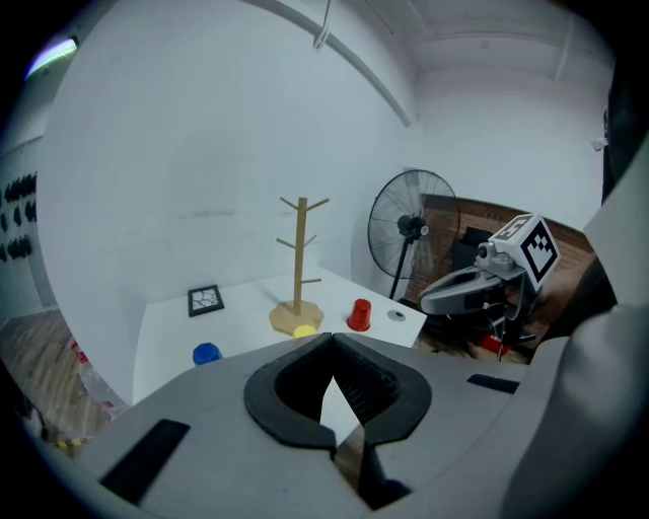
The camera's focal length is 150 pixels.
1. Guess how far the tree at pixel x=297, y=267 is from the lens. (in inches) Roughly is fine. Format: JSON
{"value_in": 15}
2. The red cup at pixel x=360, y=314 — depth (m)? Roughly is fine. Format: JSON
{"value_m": 0.41}
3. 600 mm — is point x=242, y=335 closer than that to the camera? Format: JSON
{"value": true}
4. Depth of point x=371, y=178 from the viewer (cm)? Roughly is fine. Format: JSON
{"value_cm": 102}
